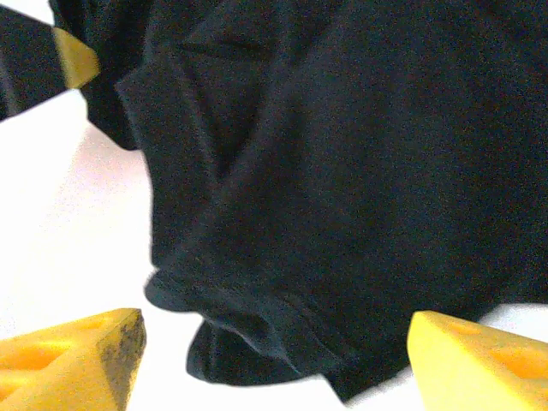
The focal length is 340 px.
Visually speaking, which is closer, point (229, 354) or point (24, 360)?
point (24, 360)

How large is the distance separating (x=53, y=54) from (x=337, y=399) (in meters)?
0.256

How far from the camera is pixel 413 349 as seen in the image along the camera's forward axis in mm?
93

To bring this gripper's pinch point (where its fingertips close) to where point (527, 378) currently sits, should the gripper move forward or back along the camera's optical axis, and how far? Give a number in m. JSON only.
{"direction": "back", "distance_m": 0.026}

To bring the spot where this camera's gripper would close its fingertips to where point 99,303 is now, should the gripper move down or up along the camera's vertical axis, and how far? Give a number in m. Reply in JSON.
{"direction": "down", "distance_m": 0.051}

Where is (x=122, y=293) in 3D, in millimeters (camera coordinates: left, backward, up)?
(123, -275, -72)

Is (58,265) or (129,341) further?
(58,265)

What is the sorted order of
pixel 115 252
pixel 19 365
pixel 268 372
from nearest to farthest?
pixel 19 365 < pixel 268 372 < pixel 115 252

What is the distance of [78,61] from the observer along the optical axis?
212mm

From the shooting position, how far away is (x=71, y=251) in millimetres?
317

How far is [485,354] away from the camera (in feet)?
0.222

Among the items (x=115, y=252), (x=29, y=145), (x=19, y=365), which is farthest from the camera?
(x=29, y=145)

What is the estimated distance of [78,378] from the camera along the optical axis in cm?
6.5

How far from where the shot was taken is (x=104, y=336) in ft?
0.245

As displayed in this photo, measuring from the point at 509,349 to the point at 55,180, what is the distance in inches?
15.59

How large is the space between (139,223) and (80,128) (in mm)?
138

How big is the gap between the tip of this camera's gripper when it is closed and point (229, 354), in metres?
0.119

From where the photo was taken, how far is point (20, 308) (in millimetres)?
345

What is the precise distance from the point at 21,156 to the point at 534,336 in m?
0.488

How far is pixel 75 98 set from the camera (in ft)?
1.145

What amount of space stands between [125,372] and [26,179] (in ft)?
1.266

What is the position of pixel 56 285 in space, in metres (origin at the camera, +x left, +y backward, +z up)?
(0.207, -0.321, -0.077)

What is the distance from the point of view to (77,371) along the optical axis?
6.5cm

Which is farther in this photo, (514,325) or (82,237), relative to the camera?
(82,237)

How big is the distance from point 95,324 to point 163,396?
0.197 metres

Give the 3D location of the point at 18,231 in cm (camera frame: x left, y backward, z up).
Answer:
(28.2, -37.0, -2.9)

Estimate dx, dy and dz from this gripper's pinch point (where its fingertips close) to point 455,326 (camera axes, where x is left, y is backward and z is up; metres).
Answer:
(-0.043, 0.014, 0.005)
